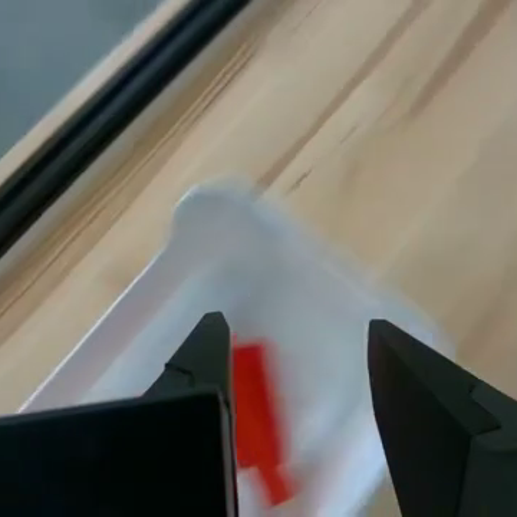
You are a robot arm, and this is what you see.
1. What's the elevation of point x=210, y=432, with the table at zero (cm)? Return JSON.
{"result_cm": 22.0}
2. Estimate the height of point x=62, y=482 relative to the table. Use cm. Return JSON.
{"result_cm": 21.9}
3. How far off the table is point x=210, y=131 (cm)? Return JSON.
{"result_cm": 0.0}
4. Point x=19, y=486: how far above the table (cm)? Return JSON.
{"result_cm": 22.0}
